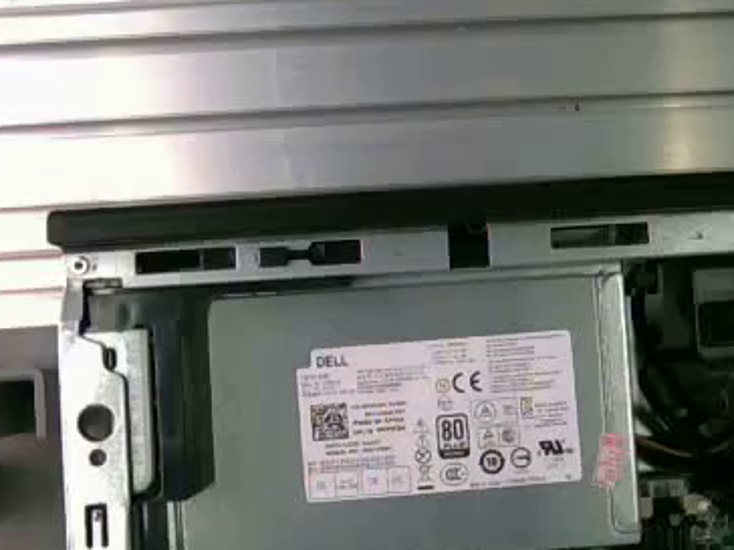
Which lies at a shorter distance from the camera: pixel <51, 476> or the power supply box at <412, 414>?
The power supply box at <412, 414>

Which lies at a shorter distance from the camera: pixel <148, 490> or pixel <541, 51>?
Pixel <148, 490>

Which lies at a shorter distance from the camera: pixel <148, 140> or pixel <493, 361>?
Pixel <493, 361>

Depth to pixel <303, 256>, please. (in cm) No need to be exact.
22 centimetres

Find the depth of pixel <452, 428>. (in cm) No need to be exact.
22 centimetres

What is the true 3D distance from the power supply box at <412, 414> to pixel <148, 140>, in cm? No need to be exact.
23 centimetres

